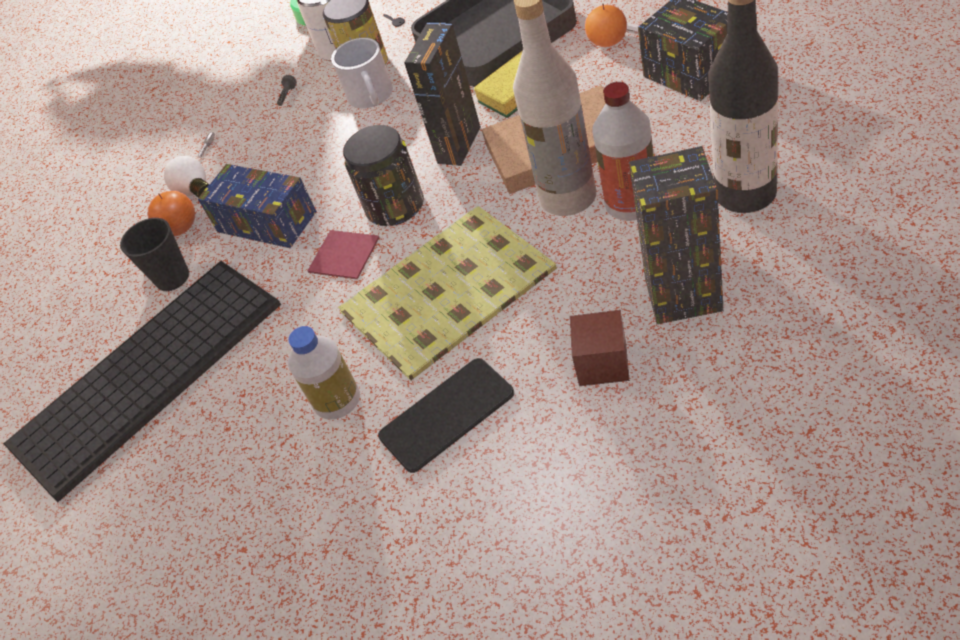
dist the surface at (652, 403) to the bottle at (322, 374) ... 0.4 m
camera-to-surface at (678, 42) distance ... 1.3 m
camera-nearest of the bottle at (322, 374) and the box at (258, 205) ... The bottle
